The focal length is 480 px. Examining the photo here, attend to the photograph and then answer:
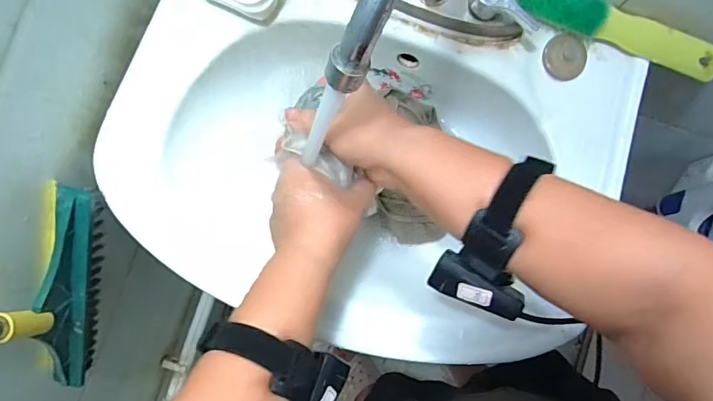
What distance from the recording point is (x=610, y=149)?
18.68 inches

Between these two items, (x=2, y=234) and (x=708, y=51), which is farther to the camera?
(x=708, y=51)

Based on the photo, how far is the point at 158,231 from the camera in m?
0.461

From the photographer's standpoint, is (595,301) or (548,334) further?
(548,334)

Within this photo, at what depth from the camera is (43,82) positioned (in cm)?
38.8

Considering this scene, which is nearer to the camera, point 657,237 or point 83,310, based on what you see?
point 657,237

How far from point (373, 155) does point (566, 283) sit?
0.517ft

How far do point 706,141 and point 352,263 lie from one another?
1.918 feet

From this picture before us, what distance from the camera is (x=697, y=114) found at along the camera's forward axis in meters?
0.777

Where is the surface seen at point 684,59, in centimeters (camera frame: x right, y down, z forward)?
(32.0, -13.5, 46.6)

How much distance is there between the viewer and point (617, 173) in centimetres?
47.1

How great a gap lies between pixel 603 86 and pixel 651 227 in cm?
26.4

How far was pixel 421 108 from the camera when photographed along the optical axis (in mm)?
564

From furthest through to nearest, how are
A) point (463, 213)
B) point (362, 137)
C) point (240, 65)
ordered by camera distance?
point (240, 65), point (362, 137), point (463, 213)

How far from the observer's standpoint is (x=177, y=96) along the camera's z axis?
18.88 inches

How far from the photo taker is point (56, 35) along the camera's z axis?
390 mm

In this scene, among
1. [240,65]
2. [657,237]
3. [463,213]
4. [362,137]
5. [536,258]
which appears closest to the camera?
[657,237]

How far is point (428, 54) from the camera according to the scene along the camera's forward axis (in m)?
0.495

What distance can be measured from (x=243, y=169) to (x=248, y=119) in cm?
5.2

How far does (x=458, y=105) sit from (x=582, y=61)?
13.1 centimetres

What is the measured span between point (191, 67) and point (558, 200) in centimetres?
36.5

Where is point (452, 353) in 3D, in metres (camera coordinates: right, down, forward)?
(0.093, 0.147, 0.450)

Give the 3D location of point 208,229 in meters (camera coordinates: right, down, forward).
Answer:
(-0.143, 0.029, 0.473)
